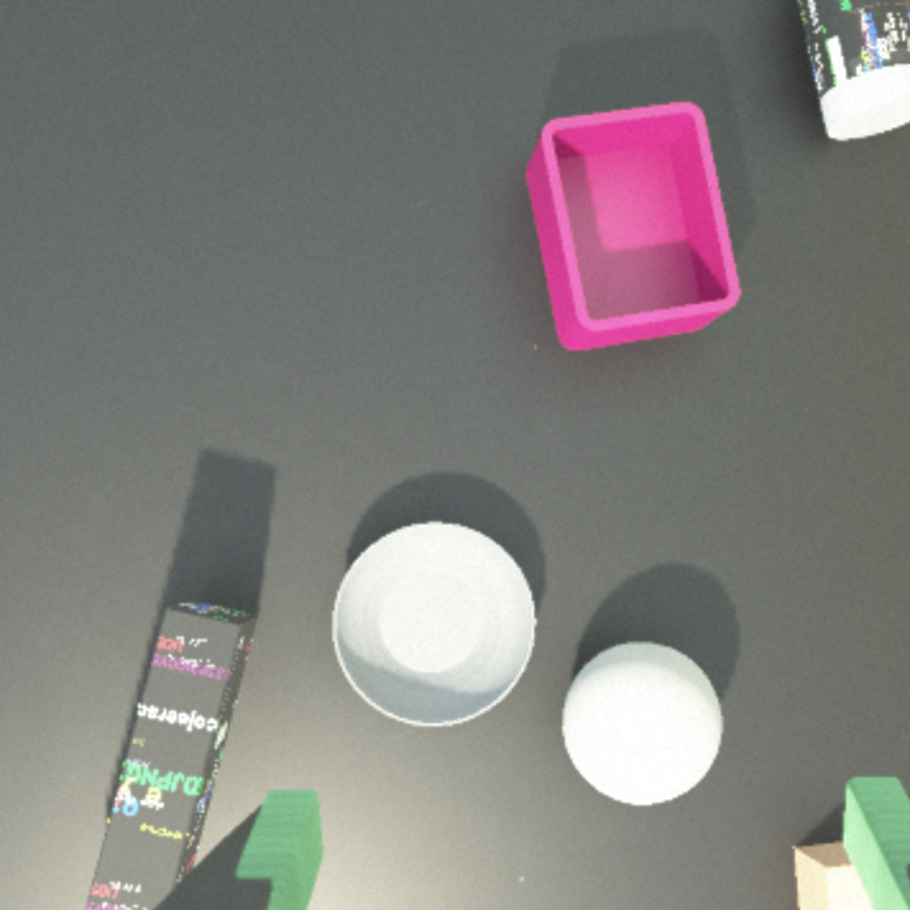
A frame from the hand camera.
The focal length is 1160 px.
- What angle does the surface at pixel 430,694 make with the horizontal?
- 46 degrees
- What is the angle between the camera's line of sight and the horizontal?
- 82 degrees
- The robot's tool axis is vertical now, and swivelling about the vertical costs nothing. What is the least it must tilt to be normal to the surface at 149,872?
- 0 degrees
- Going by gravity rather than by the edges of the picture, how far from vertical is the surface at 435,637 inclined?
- 90 degrees
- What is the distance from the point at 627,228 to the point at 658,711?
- 22 centimetres
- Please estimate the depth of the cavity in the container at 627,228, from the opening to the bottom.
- 4 centimetres
